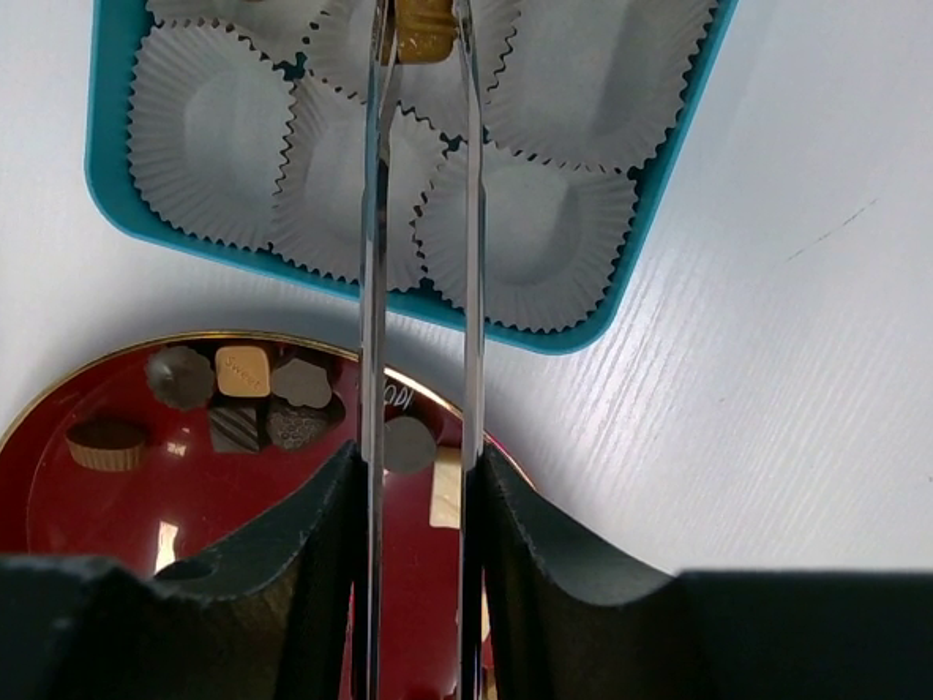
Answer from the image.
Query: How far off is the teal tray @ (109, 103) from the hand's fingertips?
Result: approximately 16.1cm
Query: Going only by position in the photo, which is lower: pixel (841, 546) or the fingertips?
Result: pixel (841, 546)
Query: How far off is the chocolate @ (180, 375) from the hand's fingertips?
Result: approximately 15.6cm
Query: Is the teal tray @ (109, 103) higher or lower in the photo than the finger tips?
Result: higher
